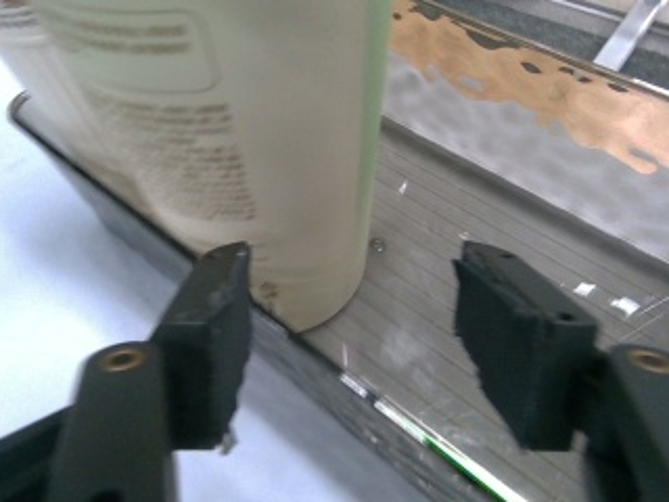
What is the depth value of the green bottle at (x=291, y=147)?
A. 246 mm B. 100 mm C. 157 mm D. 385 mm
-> B. 100 mm
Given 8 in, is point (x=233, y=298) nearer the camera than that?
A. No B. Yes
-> B. Yes
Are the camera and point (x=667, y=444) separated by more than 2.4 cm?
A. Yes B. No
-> A. Yes
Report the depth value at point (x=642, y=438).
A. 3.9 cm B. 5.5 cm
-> B. 5.5 cm
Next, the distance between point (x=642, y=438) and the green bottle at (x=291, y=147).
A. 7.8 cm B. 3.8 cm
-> A. 7.8 cm
